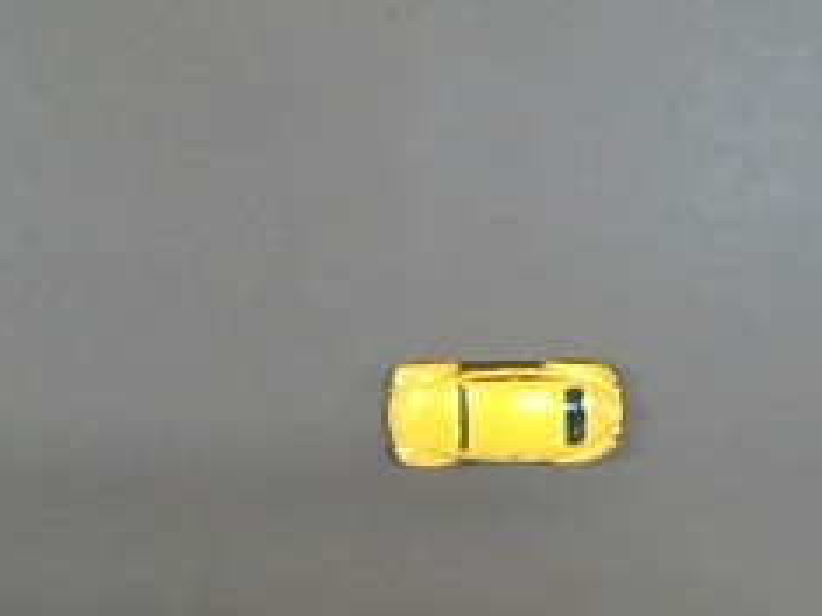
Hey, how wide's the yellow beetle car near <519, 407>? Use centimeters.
4.3 centimeters wide.
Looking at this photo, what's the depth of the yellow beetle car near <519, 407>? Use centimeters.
The yellow beetle car near <519, 407> sits about 59.0 centimeters away.
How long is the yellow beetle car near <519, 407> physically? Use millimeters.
About 103 millimeters.
